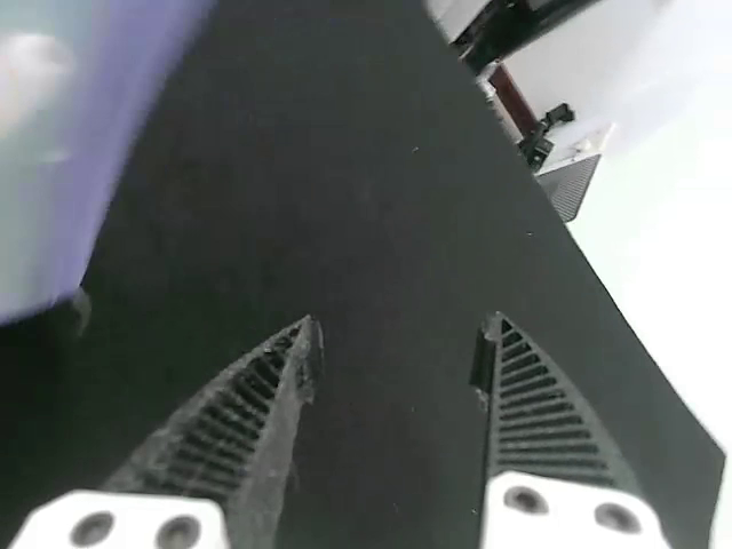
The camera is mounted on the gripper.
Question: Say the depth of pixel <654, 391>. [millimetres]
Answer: 506 millimetres.

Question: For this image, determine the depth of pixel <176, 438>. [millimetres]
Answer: 95 millimetres.

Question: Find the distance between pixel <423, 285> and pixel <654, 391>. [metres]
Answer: 0.308 metres.

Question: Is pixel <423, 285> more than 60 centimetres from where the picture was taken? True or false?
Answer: False.

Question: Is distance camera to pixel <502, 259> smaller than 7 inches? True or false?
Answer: False.

